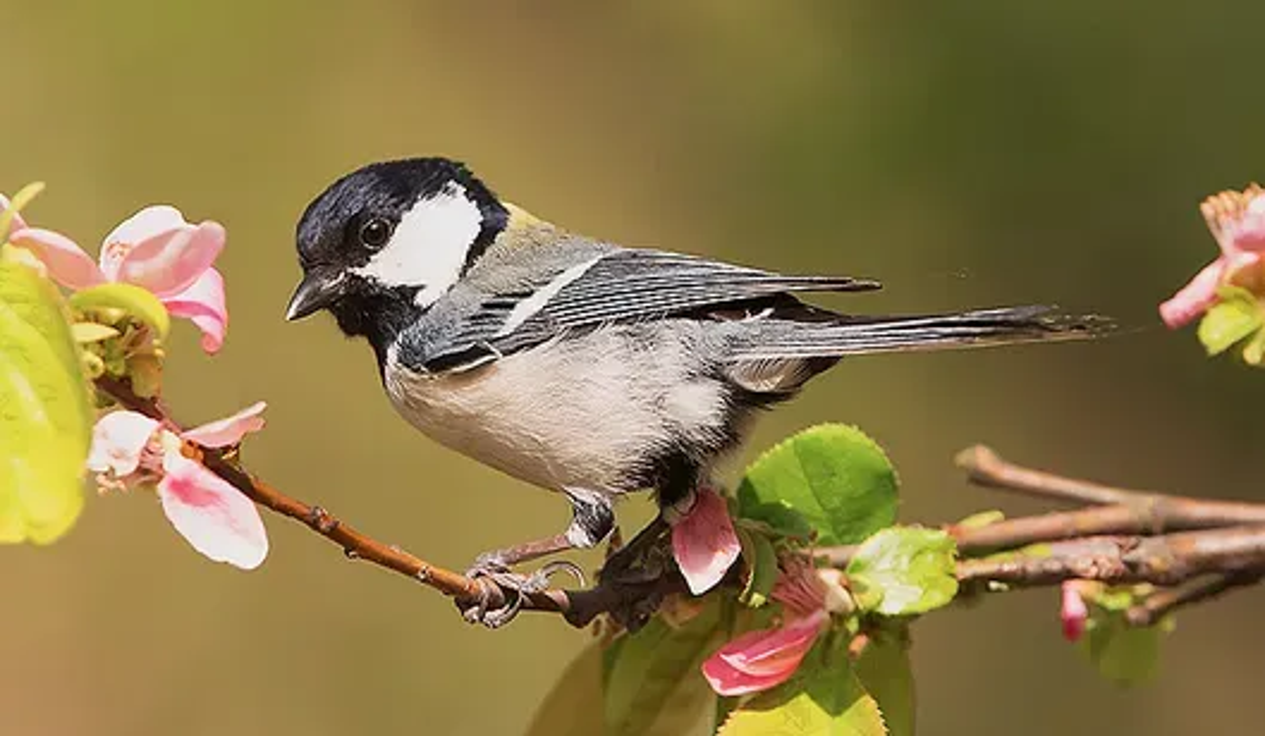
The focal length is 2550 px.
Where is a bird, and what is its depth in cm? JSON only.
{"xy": [582, 345], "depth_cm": 41.7}
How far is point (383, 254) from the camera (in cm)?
43.5
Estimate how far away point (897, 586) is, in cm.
36.5
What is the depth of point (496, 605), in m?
0.37
